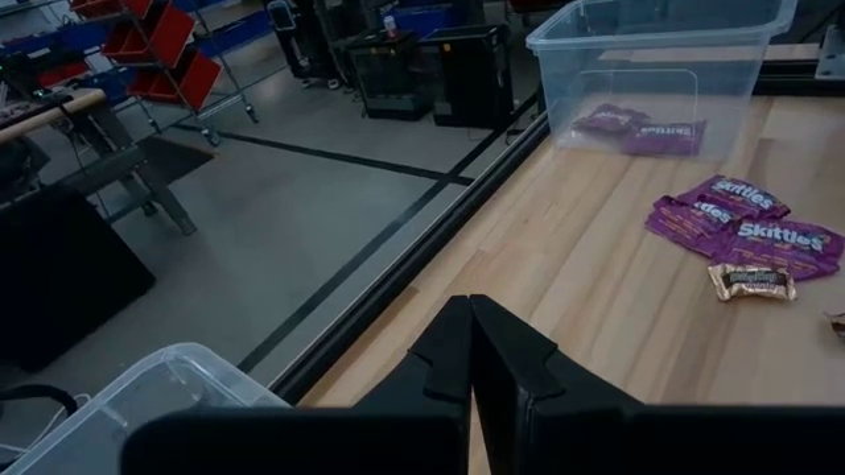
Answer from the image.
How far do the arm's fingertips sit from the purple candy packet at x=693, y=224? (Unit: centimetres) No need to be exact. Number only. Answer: 39
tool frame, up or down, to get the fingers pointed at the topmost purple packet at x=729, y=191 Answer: down
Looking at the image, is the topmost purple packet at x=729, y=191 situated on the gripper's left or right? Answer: right
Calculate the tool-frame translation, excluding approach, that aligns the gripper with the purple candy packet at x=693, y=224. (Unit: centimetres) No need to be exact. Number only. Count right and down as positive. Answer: (24, 7)
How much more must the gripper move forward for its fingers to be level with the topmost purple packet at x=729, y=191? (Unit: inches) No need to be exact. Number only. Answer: 12
